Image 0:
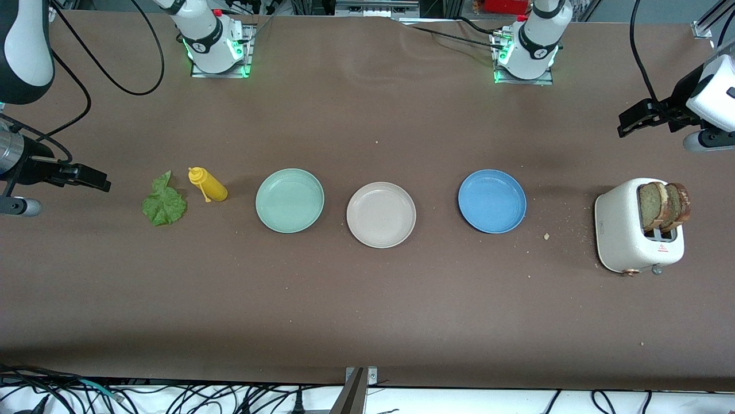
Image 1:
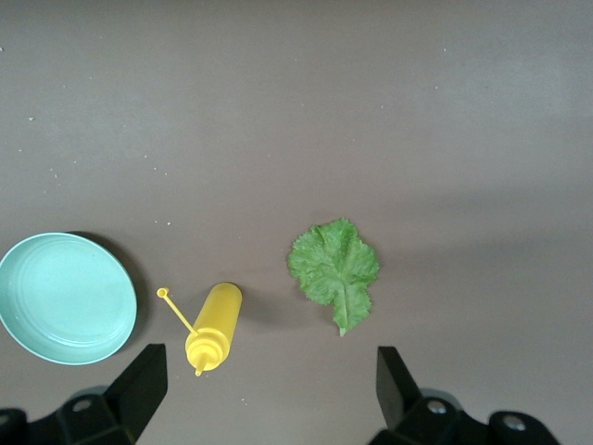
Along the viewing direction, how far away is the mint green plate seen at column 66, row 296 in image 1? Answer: Around 51.8 cm.
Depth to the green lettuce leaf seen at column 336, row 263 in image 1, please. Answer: Around 49.8 cm.
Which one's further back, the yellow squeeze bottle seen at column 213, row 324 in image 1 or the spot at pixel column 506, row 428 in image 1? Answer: The yellow squeeze bottle seen at column 213, row 324 in image 1.
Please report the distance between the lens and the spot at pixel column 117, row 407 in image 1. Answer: Around 11.2 cm.
